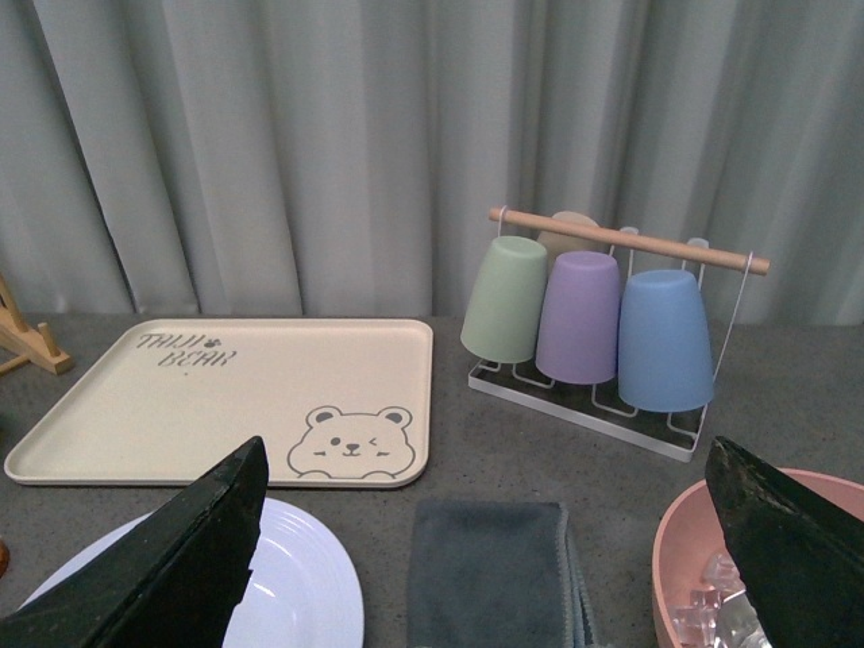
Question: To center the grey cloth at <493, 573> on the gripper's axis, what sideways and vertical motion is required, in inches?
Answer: Right 1.3 inches, down 10.4 inches

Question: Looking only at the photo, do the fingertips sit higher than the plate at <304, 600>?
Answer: Yes

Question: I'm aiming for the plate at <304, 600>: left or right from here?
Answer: Left

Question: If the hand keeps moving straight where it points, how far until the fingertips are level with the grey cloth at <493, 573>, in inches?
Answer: Approximately 6.4 inches

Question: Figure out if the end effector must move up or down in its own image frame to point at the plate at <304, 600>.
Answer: Down

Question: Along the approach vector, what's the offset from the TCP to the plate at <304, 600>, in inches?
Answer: Approximately 5.5 inches

